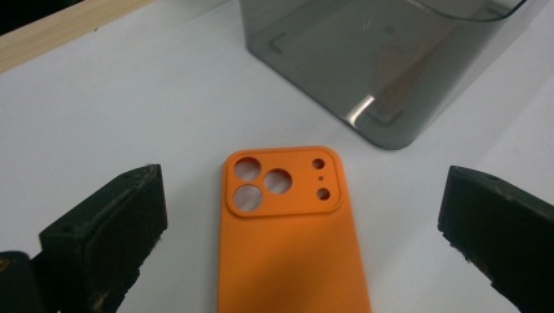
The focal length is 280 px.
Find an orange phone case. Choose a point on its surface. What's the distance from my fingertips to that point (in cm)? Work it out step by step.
Where the fingertips would meet: pixel (301, 175), depth ≈ 11.4 cm
Orange phone case: pixel (288, 240), depth ≈ 15.3 cm
Ahead = object depth - fingertip depth = 15.3 - 11.4 = 3.9 cm
Right of the fingertips ≈ -0.4 cm
Down from the fingertips ≈ 3.8 cm
Total distance = √(ahead² + right² + down²) = √(3.9² + (-0.4)² + 3.8²) = 5.5 cm
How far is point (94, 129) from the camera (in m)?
0.207
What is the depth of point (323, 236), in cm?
15.4
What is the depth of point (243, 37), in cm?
25.4
